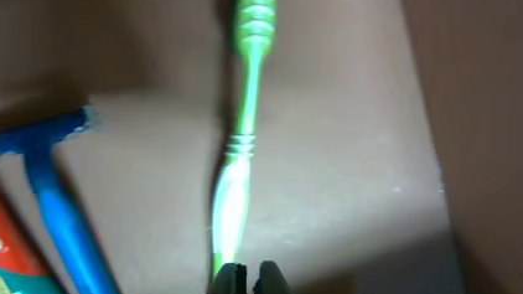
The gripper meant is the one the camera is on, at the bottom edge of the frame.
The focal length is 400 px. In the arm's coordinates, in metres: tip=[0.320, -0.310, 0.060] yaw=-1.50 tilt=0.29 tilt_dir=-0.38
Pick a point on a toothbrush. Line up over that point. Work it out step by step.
Toothbrush: at (244, 128)
Where the gripper would land: (218, 199)
Offset right in the image ≈ 0.009 m
Offset up in the image ≈ 0.028 m
Image right, in the arm's axes = (cos(yaw), sin(yaw)) = (cos(-1.50), sin(-1.50)) = (0.071, -0.997)
Image up, in the arm's axes = (-sin(yaw), cos(yaw)) = (0.997, 0.071)
Move = offset right * image right + offset up * image up = 0.009 * (0.071, -0.997) + 0.028 * (0.997, 0.071) = (0.029, -0.007) m
New position = tip + move = (0.320, -0.310) + (0.029, -0.007) = (0.349, -0.317) m
Distance to move = sqrt(0.029^2 + (-0.007)^2) = 0.030 m
Already lined up (within 0.02 m)? 0.030 >= 0.02, so no
